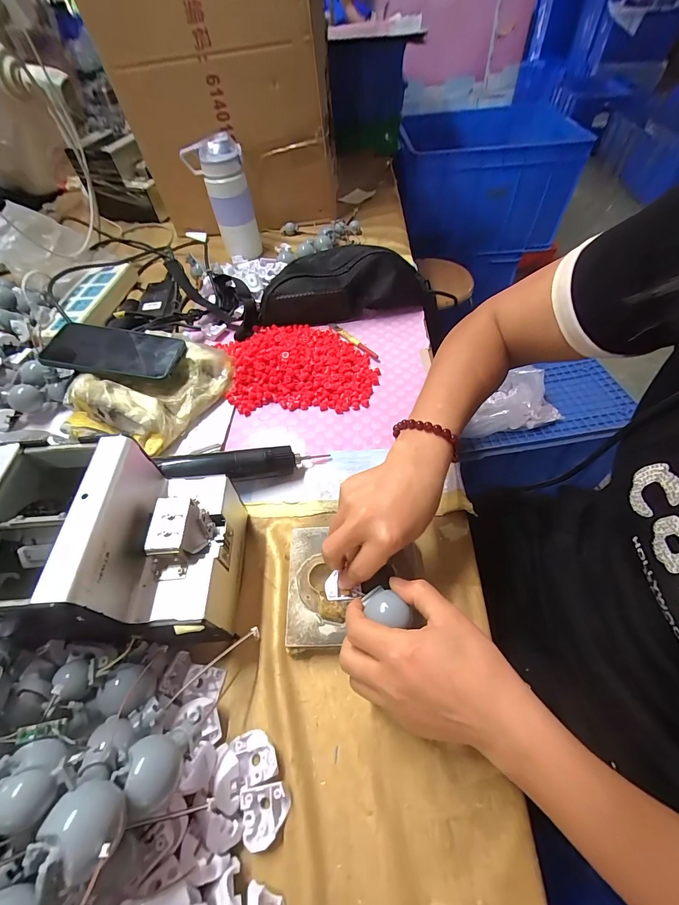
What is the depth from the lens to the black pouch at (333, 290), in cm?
57.1
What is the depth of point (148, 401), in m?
0.434
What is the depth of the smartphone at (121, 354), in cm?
46.2
